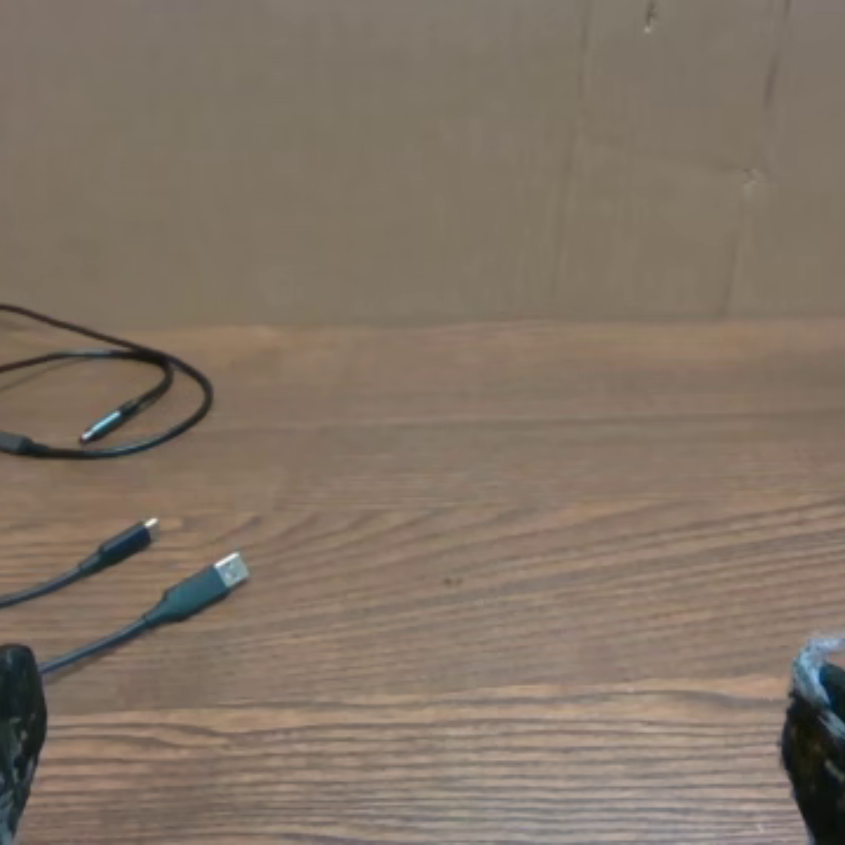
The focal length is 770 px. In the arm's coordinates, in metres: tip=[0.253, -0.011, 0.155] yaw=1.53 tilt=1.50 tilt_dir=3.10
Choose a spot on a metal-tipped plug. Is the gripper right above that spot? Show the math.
Metal-tipped plug: pixel (217, 576)
Where the gripper would land: below the picture
Gap right in the picture ≈ -0.090 m
Gap up in the picture ≈ 0.195 m
Picture right, in the arm's axes = (cos(yaw), sin(yaw)) = (cos(1.53), sin(1.53)) = (0.041, 0.999)
Picture up, in the arm's axes = (-sin(yaw), cos(yaw)) = (-0.999, 0.041)
Move = gap right × picture right + gap up × picture up = -0.090 × (0.041, 0.999) + 0.195 × (-0.999, 0.041) = (-0.198, -0.082) m
Target = tip + move = (0.253, -0.011) + (-0.198, -0.082) = (0.055, -0.093) m
Length of the move = √((-0.198)² + (-0.082)²) = 0.214 m
Lined up (within 0.02 m)? 0.214 ≥ 0.02, so no
